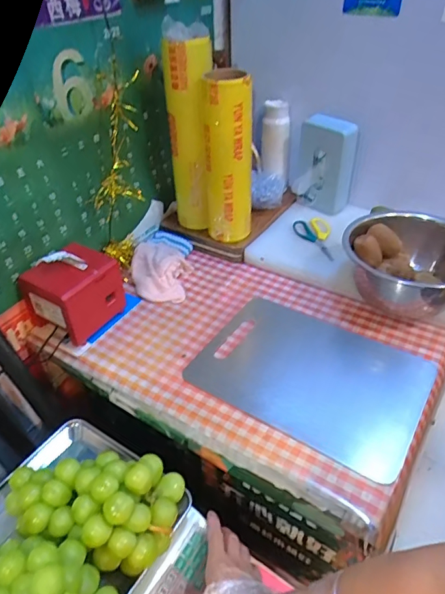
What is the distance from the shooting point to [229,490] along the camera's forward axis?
0.740 metres

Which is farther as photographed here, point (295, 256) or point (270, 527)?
point (295, 256)

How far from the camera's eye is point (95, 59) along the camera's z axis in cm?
72.3

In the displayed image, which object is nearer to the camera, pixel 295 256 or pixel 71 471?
pixel 71 471

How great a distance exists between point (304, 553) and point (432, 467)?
0.937 meters

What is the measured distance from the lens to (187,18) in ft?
2.794

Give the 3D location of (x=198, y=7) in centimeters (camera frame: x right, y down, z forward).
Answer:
(-4.9, -57.9, 88.7)

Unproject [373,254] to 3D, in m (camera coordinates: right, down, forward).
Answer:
(0.260, -0.073, 0.765)

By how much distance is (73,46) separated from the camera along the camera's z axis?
0.695 metres

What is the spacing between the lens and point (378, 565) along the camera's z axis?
0.368 metres

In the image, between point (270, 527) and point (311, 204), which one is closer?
point (270, 527)

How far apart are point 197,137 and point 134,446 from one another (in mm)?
596

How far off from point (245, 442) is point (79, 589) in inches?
9.89

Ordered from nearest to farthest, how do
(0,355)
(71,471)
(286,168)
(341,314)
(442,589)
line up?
1. (442,589)
2. (71,471)
3. (0,355)
4. (341,314)
5. (286,168)

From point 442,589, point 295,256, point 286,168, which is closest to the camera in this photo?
point 442,589

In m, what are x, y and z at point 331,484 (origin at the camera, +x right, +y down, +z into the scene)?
(0.135, 0.232, 0.548)

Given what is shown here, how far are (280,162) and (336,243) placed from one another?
0.240 metres

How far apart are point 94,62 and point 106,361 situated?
488 millimetres

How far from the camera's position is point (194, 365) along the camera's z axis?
70.1 cm

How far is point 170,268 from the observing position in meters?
0.843

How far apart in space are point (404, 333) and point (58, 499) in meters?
0.576

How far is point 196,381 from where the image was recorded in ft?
2.262

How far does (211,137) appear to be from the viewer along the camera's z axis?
77.1cm
